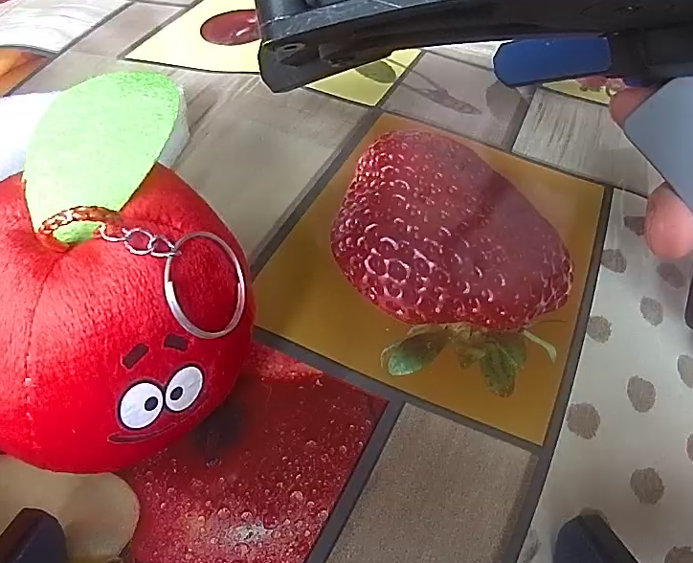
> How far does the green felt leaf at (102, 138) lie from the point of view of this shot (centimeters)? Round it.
10
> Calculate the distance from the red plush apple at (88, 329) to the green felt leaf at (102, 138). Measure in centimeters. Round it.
4
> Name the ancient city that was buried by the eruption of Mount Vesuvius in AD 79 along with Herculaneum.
Pompeii
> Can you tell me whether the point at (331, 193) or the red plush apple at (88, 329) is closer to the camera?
red plush apple at (88, 329)
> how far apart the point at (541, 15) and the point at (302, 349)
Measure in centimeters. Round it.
9
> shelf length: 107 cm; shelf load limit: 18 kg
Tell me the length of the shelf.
The shelf is 107 cm long.
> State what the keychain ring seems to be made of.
shiny metal
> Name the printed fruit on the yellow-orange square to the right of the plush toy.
a strawberry
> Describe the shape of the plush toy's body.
It is round, like a ball.
